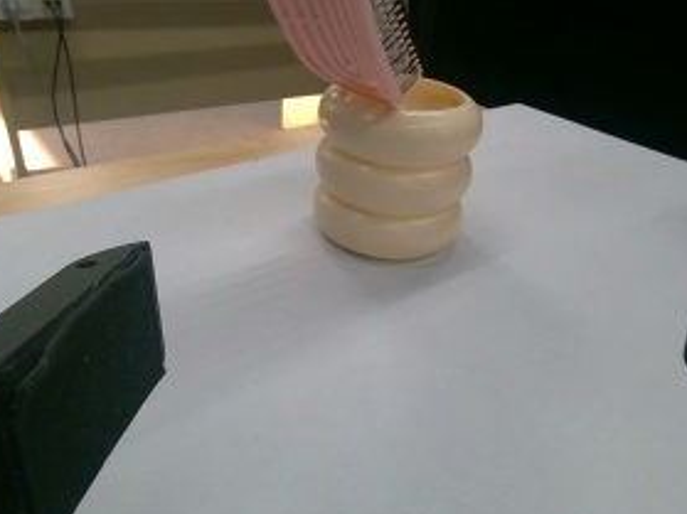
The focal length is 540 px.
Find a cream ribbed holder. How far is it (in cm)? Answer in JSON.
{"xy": [395, 163], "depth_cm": 30.9}
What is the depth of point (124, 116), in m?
1.507
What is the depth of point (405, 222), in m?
0.333
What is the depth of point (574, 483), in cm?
22.3
